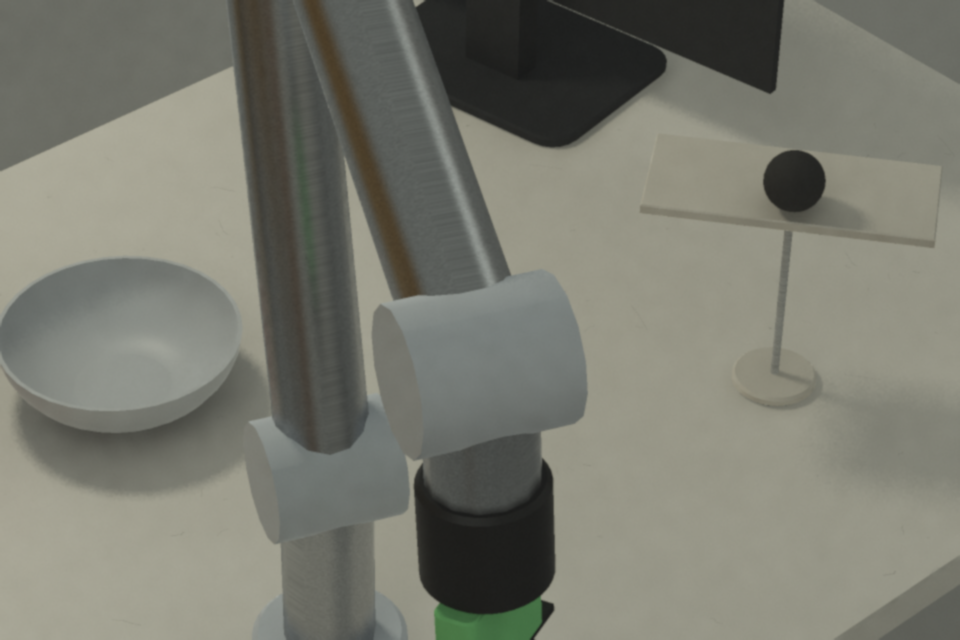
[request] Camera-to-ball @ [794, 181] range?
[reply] 2.02 meters
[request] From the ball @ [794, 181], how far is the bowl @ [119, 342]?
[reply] 0.52 meters
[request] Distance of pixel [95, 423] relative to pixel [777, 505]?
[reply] 0.48 meters
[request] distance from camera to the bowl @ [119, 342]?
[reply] 2.20 meters
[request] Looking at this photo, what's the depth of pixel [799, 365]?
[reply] 2.19 meters
